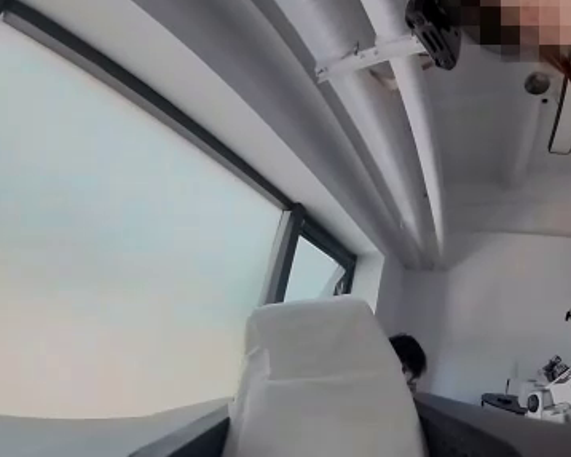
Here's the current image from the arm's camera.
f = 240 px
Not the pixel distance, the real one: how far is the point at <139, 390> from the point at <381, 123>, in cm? 149.6
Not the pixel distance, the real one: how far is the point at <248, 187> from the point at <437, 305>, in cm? 231.8
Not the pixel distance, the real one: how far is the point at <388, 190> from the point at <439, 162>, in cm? 41.4
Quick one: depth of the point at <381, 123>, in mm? 996
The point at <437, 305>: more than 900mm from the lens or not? Yep.
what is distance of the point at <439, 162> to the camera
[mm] 1098
